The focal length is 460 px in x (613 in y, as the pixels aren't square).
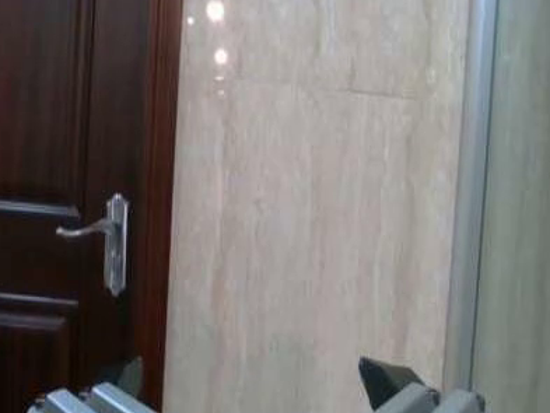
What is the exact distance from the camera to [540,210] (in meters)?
0.817

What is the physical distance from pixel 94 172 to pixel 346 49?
517 mm

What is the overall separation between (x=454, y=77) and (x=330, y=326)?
1.338 ft

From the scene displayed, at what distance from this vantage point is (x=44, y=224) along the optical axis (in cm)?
86.6

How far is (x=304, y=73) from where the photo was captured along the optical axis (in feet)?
2.720

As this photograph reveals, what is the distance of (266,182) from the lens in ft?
2.694

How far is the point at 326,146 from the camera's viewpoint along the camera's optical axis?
83.5 centimetres

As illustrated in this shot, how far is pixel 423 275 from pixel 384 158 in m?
0.176

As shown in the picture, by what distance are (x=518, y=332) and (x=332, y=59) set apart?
48.3cm

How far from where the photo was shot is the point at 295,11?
0.827m

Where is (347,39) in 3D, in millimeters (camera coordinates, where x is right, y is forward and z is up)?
(129, 839, 227)

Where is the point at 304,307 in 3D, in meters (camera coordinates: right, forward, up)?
(0.051, 0.830, -0.136)

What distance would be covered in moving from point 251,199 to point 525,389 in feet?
1.688

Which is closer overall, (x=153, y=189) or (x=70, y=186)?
(x=153, y=189)

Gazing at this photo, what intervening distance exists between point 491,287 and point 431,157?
0.662 ft

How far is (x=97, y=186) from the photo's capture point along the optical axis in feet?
2.883

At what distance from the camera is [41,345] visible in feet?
2.849

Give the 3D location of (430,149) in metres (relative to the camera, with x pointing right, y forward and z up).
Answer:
(0.280, 0.859, 0.079)

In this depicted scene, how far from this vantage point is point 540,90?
0.850 metres
